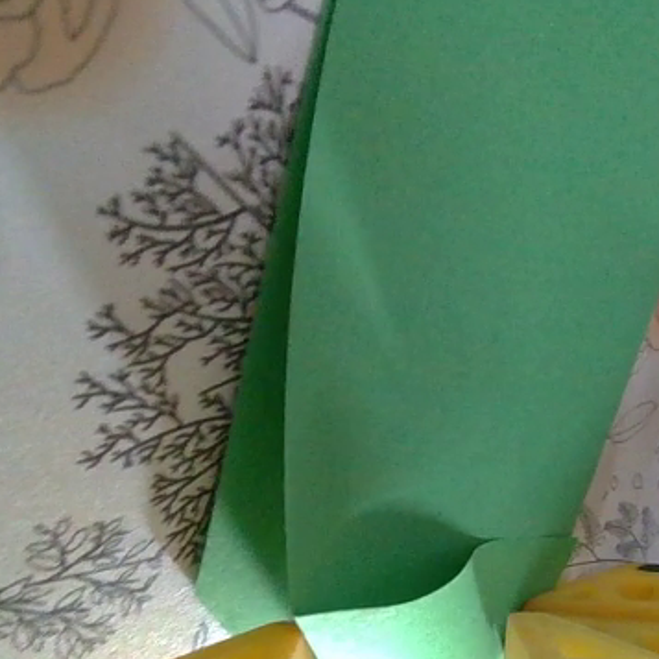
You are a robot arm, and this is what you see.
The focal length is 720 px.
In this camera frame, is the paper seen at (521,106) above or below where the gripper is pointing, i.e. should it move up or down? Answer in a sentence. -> That's a move up.
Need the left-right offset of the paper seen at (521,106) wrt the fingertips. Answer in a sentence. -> That's 17mm right.
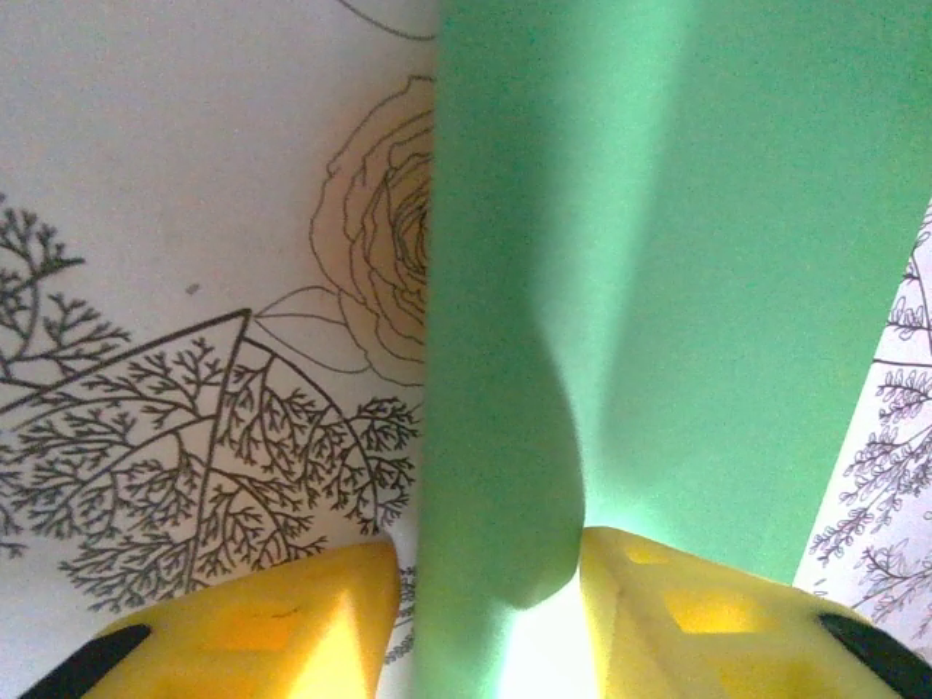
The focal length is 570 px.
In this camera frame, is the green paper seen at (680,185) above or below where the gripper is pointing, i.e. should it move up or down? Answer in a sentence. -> That's a move up.
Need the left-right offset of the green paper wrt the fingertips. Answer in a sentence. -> That's 29mm right.
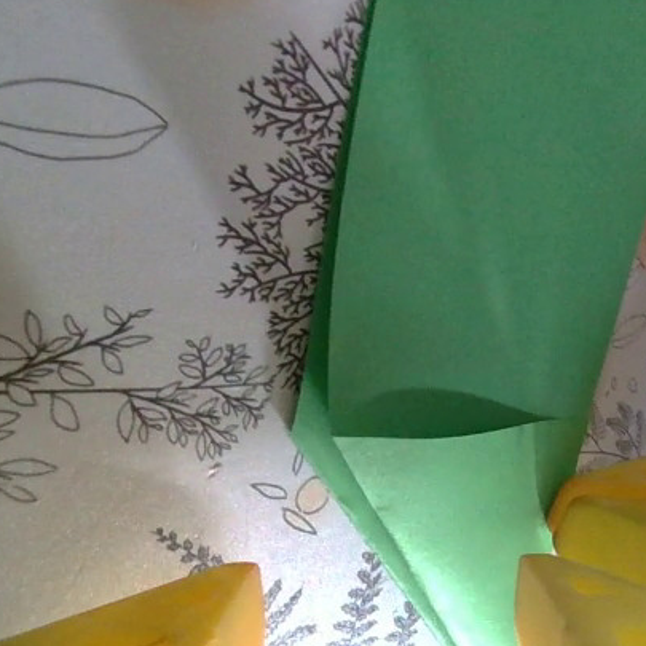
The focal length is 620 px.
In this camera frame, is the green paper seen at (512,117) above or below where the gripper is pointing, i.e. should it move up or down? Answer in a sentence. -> That's a move up.
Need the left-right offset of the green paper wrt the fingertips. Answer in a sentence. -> That's 23mm right.
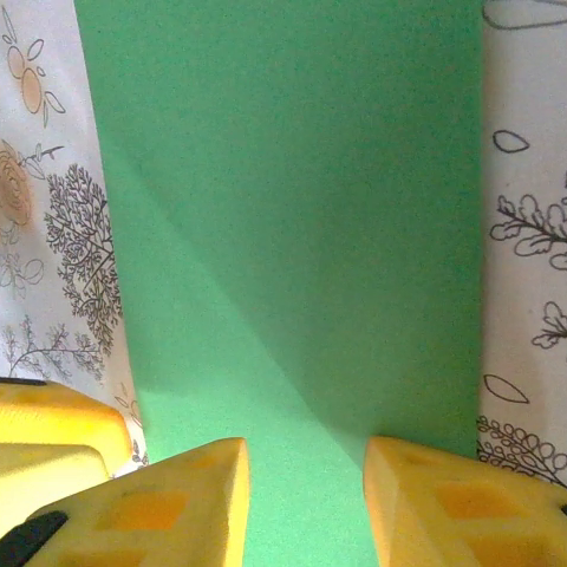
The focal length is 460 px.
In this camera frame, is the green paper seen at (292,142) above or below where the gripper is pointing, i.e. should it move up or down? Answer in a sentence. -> That's a move up.
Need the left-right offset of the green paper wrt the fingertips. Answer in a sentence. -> That's 4mm left.
